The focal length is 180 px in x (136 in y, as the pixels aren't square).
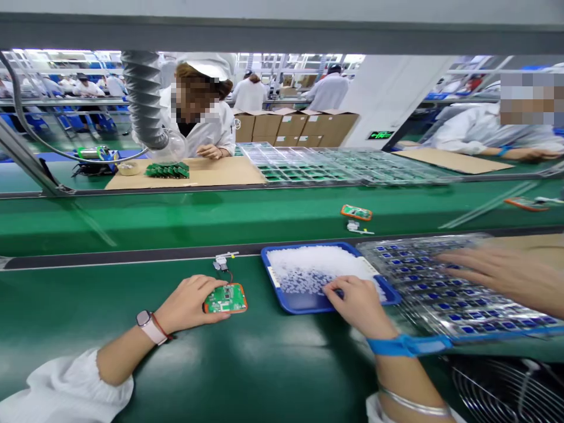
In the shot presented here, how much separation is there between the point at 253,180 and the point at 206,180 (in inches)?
7.23

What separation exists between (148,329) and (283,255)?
1.026ft

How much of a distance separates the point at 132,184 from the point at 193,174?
247mm

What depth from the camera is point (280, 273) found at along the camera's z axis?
41.7 cm

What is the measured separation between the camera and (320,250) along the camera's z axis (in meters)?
0.492

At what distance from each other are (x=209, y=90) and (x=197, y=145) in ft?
0.963

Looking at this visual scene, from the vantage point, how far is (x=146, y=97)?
13.38 inches

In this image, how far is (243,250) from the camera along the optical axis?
430mm

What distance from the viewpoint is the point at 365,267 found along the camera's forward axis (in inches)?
19.11

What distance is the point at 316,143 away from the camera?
310.7 cm

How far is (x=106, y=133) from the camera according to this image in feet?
9.985

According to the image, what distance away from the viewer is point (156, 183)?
1.931 ft

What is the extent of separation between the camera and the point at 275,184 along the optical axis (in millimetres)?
761

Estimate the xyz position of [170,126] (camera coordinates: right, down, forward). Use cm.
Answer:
(-50.0, -53.9, 74.2)

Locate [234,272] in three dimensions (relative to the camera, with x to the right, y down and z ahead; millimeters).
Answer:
(-103, 184, 408)

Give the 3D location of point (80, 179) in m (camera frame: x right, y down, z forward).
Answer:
(-0.835, -0.186, 0.541)

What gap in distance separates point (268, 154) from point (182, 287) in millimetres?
944
